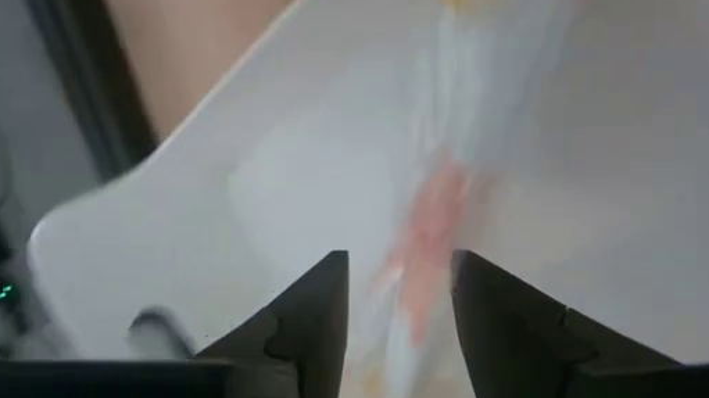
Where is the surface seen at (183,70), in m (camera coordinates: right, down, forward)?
(-0.074, -0.056, 0.195)

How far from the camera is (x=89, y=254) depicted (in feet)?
0.49

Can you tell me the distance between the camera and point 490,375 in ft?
0.27

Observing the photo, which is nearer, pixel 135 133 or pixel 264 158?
pixel 264 158

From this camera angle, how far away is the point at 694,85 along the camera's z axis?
115 mm

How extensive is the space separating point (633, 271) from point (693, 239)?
1.9cm

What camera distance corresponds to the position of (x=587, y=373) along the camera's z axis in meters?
0.05

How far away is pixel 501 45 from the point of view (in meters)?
0.13

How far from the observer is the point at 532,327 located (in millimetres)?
67

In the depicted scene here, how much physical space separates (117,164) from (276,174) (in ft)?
0.30

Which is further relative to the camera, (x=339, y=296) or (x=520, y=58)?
(x=520, y=58)

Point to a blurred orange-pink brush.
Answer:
[426,237]

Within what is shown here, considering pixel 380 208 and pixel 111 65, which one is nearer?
pixel 380 208

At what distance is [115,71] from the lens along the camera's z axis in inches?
8.12

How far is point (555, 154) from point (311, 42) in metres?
0.09

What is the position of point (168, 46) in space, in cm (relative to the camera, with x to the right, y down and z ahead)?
(-8.0, -6.6, 19.4)

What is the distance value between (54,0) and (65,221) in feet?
0.37

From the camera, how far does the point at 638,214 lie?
0.430ft
